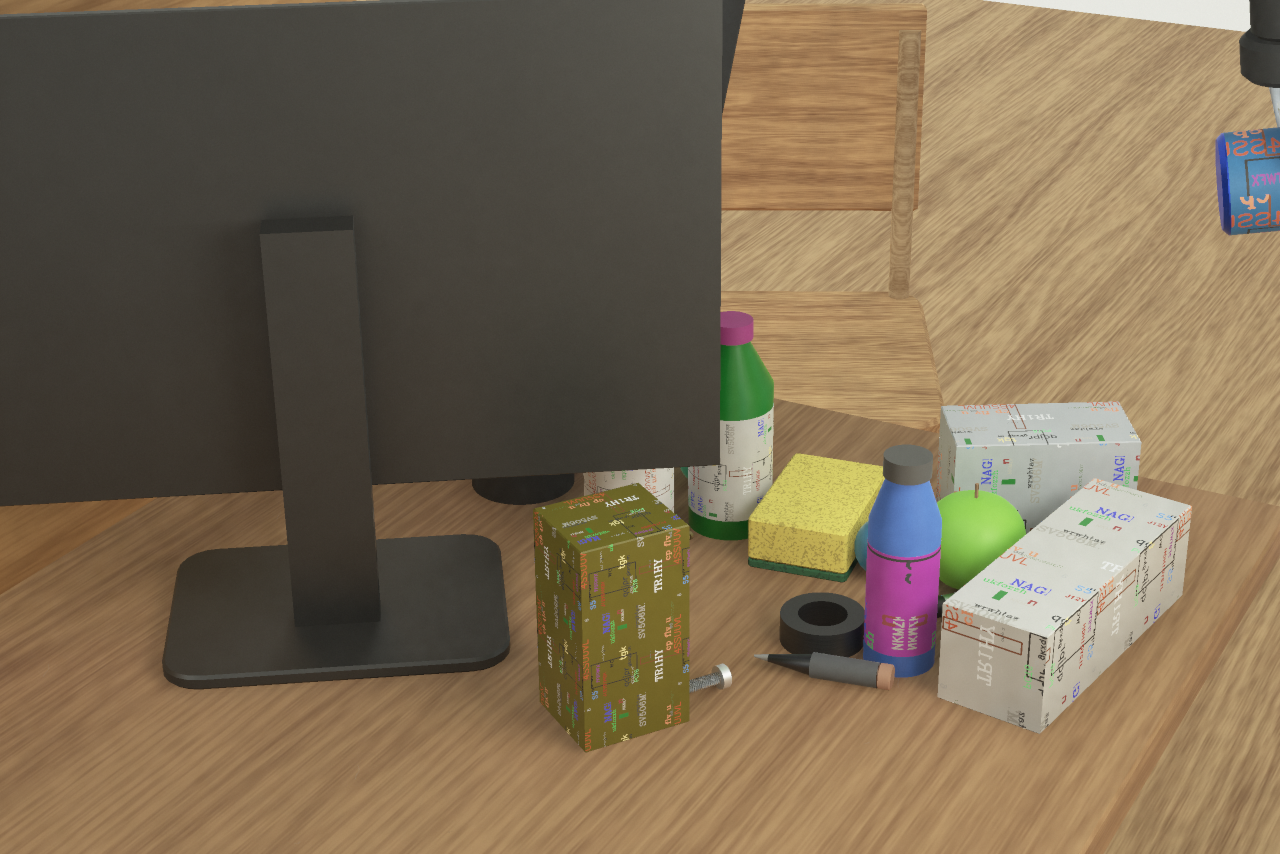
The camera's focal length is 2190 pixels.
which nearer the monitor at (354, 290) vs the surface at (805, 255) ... monitor at (354, 290)
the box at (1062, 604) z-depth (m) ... 1.32
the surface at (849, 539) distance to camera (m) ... 1.47
